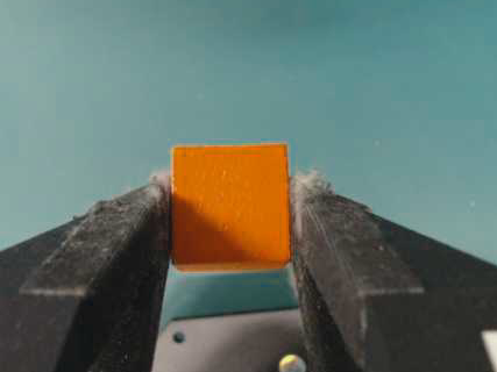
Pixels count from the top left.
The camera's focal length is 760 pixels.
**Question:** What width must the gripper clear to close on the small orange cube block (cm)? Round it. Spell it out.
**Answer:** two centimetres

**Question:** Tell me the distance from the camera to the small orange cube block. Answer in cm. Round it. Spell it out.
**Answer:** fourteen centimetres

